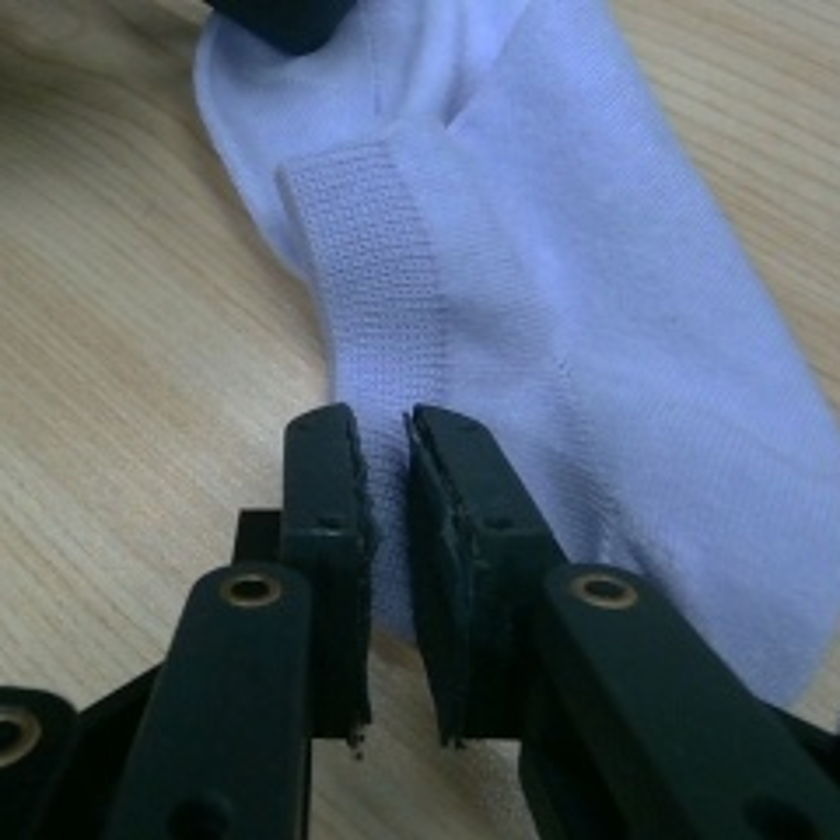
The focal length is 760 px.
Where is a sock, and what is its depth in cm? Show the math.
Pixel: (477, 197)
Edges: (357, 410), (754, 274)
Size in pixels = √((754 − 357)² + (410 − 274)²) = 420 px
Actual size ≈ 5.6 cm
Depth = focal length × actual size / size in pixels = 760 × 5.6 / 420 = 10.1 cm
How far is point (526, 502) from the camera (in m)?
0.08
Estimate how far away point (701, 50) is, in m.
0.14
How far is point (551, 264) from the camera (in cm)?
11.2
